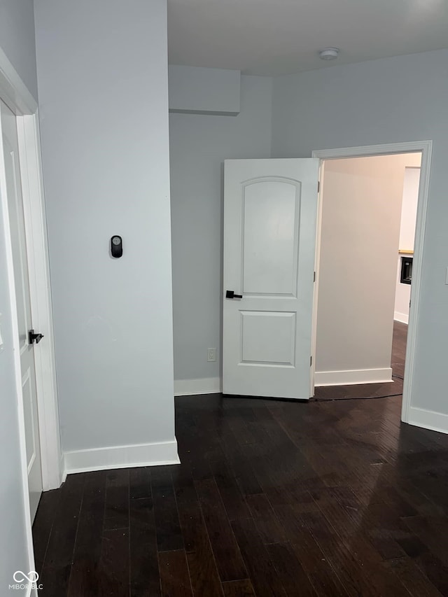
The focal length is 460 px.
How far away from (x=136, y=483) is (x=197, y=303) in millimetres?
1696

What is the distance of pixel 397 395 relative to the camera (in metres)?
4.05

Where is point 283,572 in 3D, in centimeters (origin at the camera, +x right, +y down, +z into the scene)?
(26, 120, 200)

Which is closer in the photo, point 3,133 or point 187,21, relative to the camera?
point 3,133

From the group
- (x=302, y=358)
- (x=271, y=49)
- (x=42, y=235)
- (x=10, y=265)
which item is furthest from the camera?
(x=302, y=358)

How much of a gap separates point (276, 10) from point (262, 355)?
8.15 ft

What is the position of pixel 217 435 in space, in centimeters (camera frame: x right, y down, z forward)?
(-5, 98, 326)

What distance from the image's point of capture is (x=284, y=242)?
3.72 meters

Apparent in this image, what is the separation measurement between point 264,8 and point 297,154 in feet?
4.33

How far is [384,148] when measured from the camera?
3.35m

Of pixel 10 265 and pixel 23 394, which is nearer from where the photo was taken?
pixel 10 265

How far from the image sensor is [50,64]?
7.97ft

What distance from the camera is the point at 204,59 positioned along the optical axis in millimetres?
3396

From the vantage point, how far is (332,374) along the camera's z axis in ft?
13.9

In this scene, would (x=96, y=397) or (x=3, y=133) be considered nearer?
(x=3, y=133)

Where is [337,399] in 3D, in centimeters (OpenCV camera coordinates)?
(98, 87, 392)

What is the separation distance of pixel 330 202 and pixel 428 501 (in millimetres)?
2451

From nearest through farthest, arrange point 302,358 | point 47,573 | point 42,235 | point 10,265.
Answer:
point 10,265 < point 47,573 < point 42,235 < point 302,358

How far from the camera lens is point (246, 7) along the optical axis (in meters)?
2.58

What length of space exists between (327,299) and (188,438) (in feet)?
5.81

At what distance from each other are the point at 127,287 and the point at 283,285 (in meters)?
1.52

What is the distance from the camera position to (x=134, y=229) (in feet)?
8.69

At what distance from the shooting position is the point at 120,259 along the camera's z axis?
266cm
